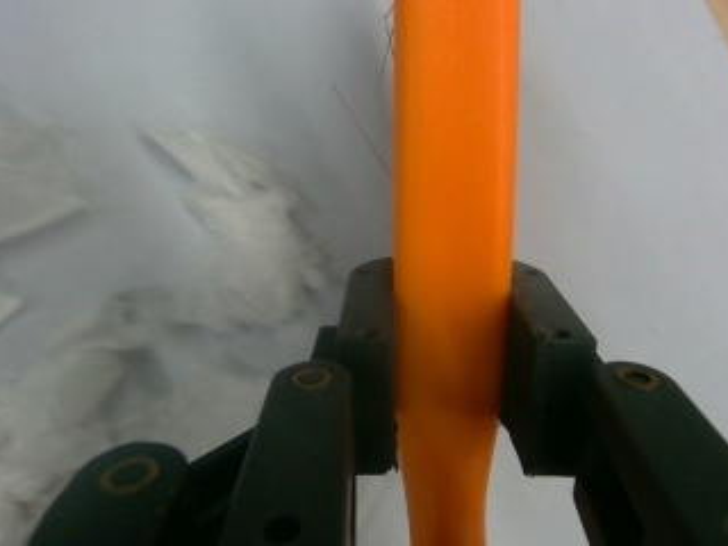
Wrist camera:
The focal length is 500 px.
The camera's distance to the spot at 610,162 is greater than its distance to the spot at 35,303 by 3.7 centimetres.
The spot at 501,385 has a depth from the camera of 9.2 centimetres.
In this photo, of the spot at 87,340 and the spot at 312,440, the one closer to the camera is the spot at 312,440.
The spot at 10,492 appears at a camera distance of 13.3 centimetres.
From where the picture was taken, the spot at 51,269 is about 14.8 centimetres away.
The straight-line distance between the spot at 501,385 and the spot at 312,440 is 4.6 centimetres.
